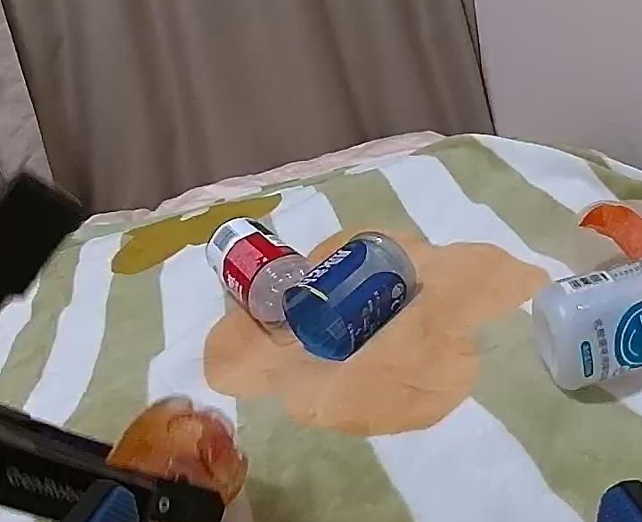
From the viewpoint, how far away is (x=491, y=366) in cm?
30.0

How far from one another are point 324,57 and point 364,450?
1064 mm

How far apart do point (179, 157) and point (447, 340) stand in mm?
1026

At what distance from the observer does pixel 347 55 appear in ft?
3.919

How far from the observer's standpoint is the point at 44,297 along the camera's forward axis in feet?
2.147

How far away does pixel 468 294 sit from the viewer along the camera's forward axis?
0.378 m

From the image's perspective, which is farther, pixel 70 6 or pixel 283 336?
pixel 70 6

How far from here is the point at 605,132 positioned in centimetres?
81.1

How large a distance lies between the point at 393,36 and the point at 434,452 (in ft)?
3.578

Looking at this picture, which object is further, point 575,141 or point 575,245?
point 575,141

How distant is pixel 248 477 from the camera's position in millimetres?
271

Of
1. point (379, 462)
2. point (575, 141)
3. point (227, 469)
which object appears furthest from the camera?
point (575, 141)

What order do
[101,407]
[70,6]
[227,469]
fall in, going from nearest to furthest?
1. [227,469]
2. [101,407]
3. [70,6]

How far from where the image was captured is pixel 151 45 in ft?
3.761

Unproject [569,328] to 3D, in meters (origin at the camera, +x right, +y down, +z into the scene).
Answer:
(0.123, 0.031, 0.250)

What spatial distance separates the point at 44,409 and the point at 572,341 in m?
0.400

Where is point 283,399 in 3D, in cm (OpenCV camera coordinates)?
(-2.4, 8.5, 33.2)

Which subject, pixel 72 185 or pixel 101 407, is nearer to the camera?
pixel 101 407

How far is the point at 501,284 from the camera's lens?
1.247 feet

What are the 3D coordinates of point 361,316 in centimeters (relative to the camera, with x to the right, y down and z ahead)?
(2.7, 3.7, 36.6)

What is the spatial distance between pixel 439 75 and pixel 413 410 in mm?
1062

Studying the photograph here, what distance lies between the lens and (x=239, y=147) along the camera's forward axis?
4.007 ft

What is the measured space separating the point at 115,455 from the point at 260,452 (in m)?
0.105
